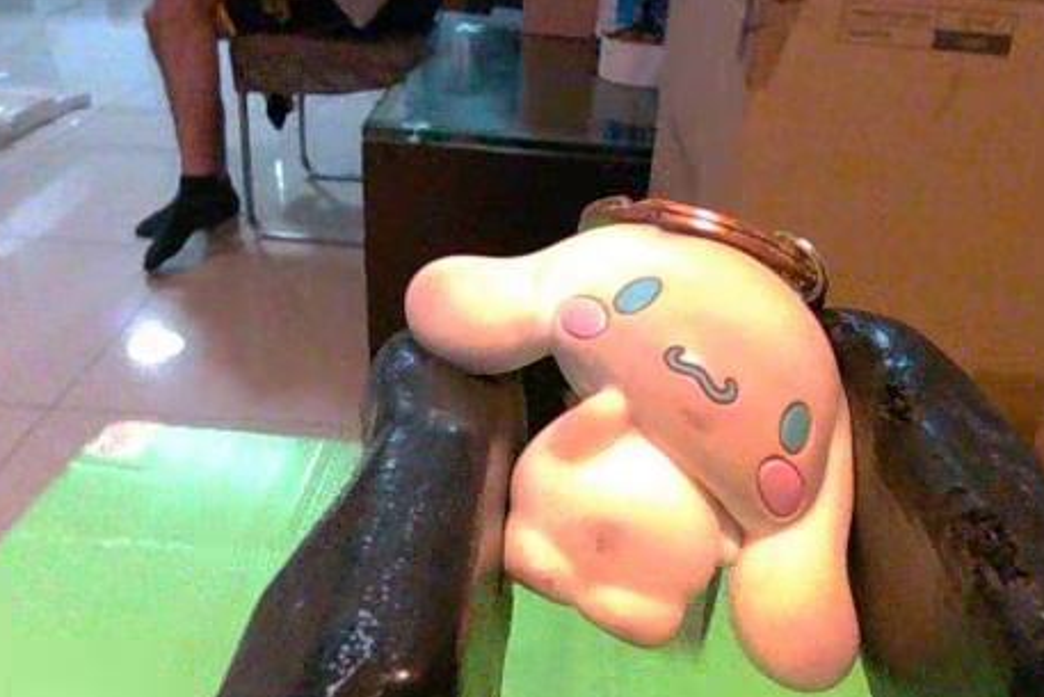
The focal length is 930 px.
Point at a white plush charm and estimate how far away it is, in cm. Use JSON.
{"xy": [700, 453], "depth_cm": 7.8}
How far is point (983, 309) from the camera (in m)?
0.45
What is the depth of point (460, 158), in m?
0.82
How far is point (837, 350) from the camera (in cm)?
8.8
